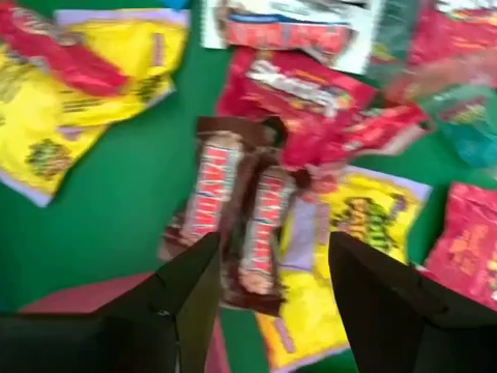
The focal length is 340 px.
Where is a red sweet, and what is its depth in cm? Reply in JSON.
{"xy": [45, 45], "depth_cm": 17.6}
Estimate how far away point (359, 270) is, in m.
0.081
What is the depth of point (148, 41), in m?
0.192
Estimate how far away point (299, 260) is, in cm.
20.7
